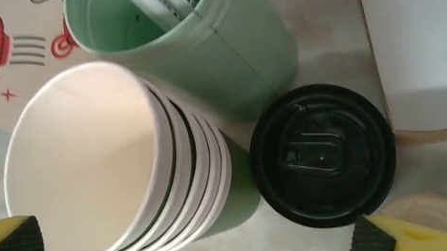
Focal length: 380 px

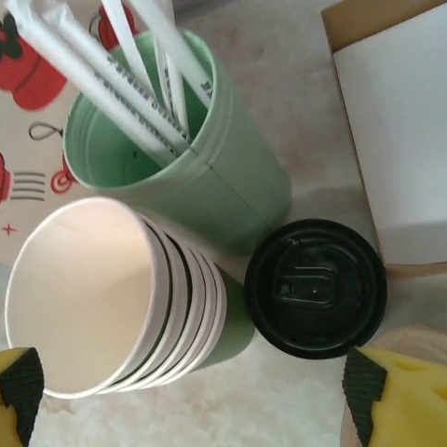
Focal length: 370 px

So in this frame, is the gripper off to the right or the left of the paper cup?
Right.
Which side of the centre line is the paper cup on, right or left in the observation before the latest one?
Left.
